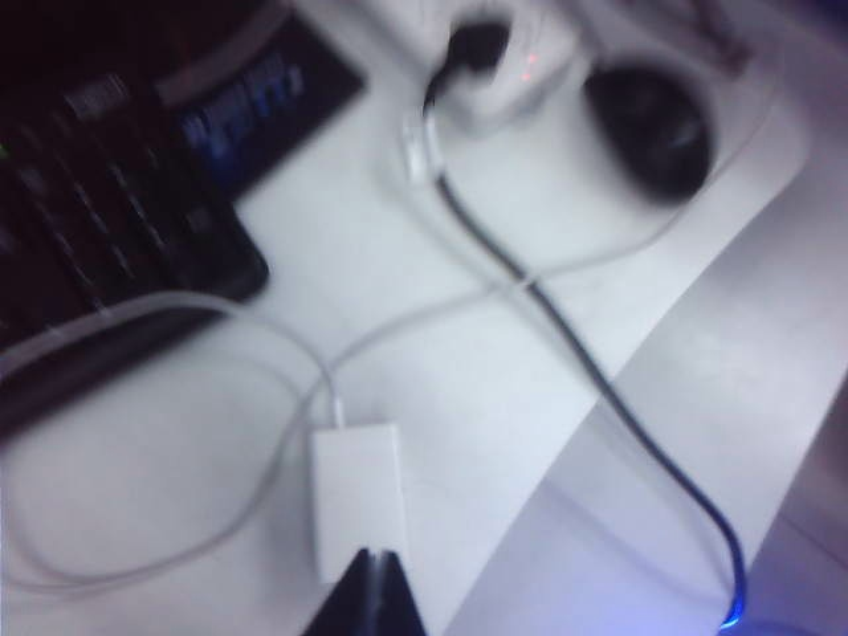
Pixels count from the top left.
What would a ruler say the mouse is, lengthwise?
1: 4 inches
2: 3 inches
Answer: 1
